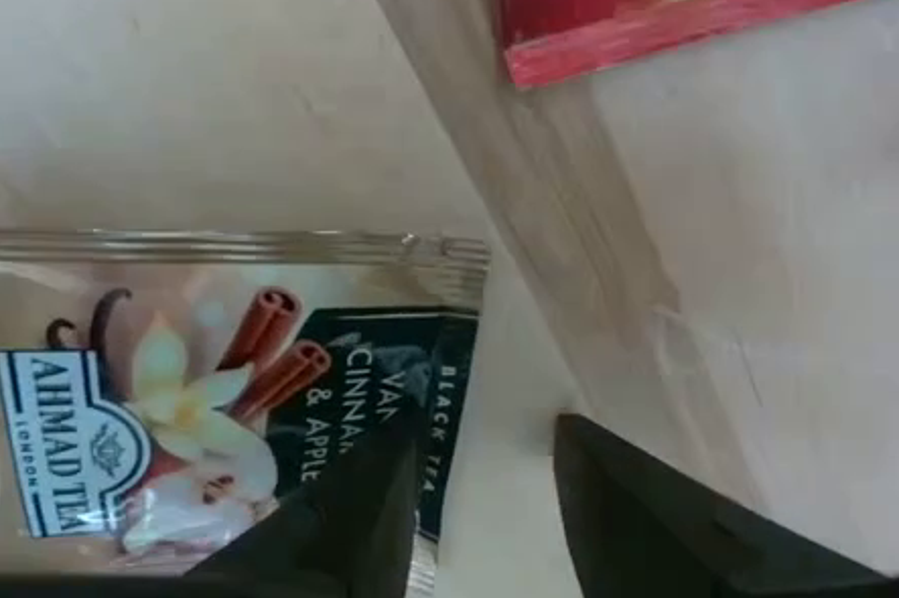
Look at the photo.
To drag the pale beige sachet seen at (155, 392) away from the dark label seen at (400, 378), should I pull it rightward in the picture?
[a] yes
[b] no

b

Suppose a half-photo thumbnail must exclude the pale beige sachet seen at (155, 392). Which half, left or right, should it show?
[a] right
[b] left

a

